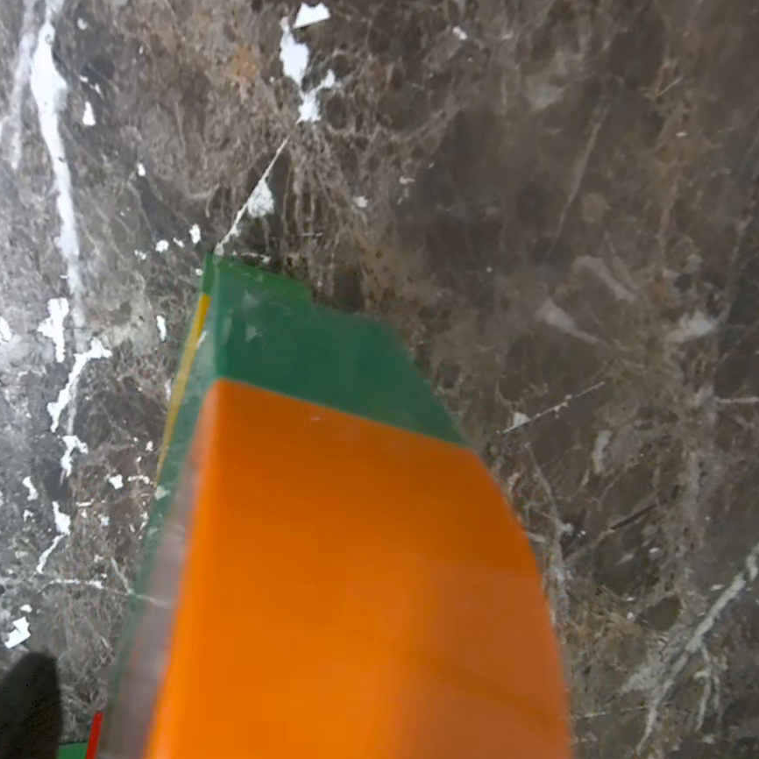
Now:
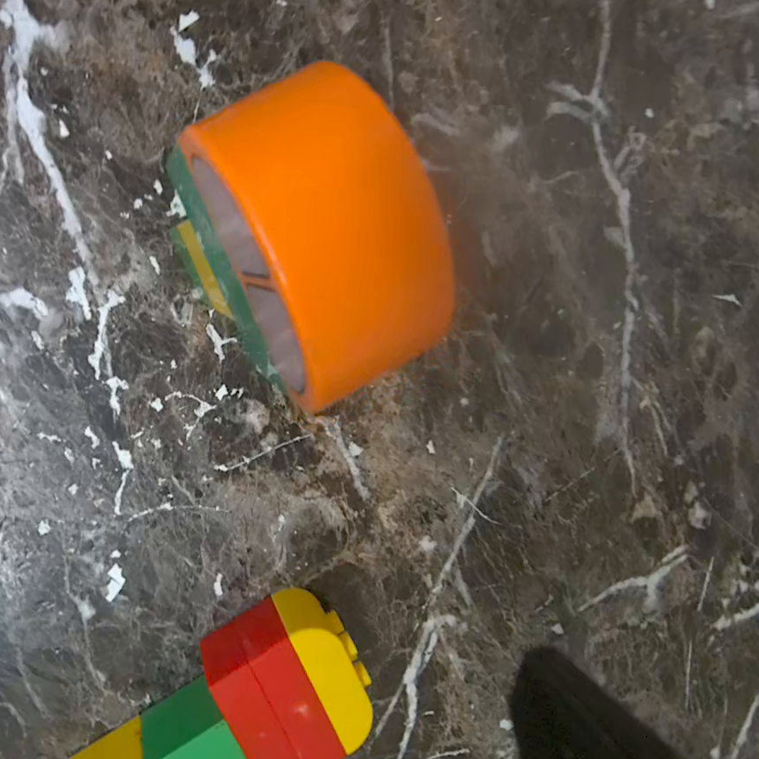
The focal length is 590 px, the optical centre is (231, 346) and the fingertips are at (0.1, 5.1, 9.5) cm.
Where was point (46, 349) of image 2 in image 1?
out of view
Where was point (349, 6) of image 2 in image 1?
[557, 72]
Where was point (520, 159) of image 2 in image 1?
[698, 360]
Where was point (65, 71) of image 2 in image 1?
[111, 33]
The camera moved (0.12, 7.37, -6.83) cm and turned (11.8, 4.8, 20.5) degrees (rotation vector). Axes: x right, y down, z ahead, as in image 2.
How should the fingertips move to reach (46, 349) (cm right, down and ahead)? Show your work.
Same point in image 1: out of view, so can't triangulate
Estimated depth ≈ 24.3 cm
Right of the camera = (x - centre x) · depth / focal length = (46 - 231) · 24.3 / 590 = -7.6 cm
Down from the camera = (y - centre y) · depth / focal length = (349 - 346) · 24.3 / 590 = 0.1 cm
From the fingertips = (right, down, depth) - fingertips = (-7.6, 0.1, 24.3) - (0.1, 5.1, 9.5) = (-7.7, -5.0, 14.8) cm
Between the fingers? no
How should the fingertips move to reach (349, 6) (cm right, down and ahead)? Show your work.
Same point in image 1: (557, 72)
Lens distortion: small, but non-square pixels can throw off triangulation
Estimated depth ≈ 24.7 cm
Right of the camera ≈ 4.9 cm
Down from the camera ≈ -13.3 cm
From the fingertips = (right, down, depth) - fingertips = (4.9, -13.3, 24.7) - (0.1, 5.1, 9.5) = (4.8, -18.4, 15.2) cm
Between the fingers? no
